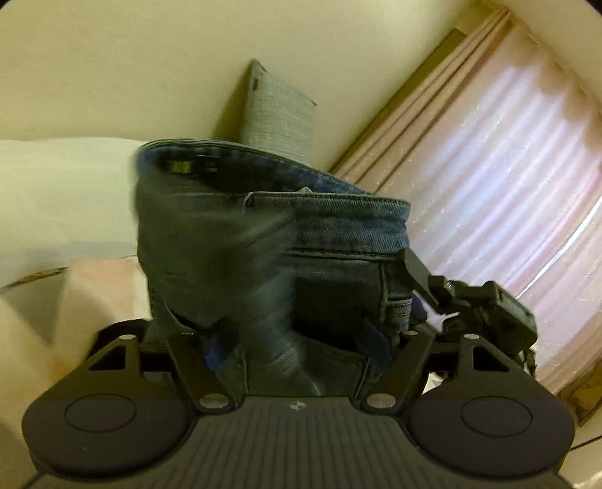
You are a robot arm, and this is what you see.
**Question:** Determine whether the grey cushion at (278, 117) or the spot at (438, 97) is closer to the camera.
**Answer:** Between the spot at (438, 97) and the grey cushion at (278, 117), the nearer to the camera turns out to be the grey cushion at (278, 117).

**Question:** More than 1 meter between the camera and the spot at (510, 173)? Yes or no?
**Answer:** yes

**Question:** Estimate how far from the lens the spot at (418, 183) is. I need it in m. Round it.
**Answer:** The camera is separated from the spot at (418, 183) by 1.6 meters.

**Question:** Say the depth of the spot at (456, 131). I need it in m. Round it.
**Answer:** From where the picture was taken, the spot at (456, 131) is about 1.4 meters away.

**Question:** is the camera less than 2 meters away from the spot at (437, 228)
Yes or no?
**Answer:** yes

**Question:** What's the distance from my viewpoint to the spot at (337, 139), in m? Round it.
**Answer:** The spot at (337, 139) has a depth from the camera of 1.5 meters.

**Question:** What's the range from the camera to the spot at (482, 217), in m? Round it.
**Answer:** The camera is separated from the spot at (482, 217) by 1.5 meters.

